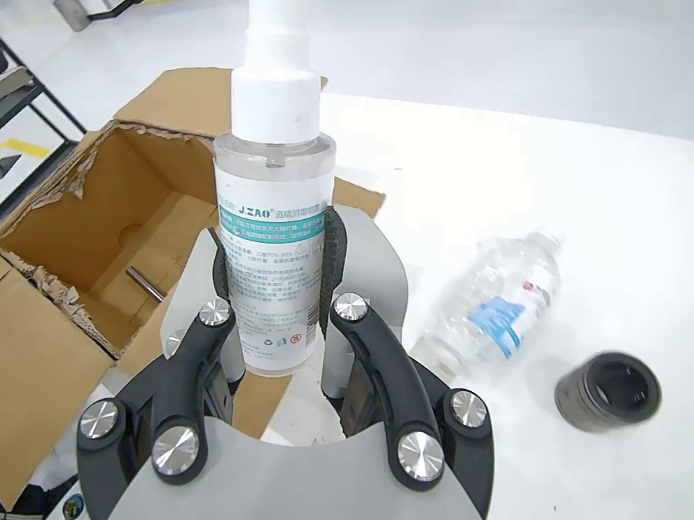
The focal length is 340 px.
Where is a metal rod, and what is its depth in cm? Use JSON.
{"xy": [132, 271], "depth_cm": 50.5}
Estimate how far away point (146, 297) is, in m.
0.48
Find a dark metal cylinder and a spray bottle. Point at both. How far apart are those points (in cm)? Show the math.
Dark metal cylinder: at (611, 392), depth ≈ 23.7 cm
Spray bottle: at (275, 164), depth ≈ 9.6 cm
Difference in the image plane ≈ 28.3 cm
Depth difference = 23.7 - 9.6 = 14.1 cm
Distance = √(difference in the image plane² + depth difference²) = √(28.3² + 14.1²) = 31.6 cm
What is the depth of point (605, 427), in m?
0.24
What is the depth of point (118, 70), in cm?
285.3
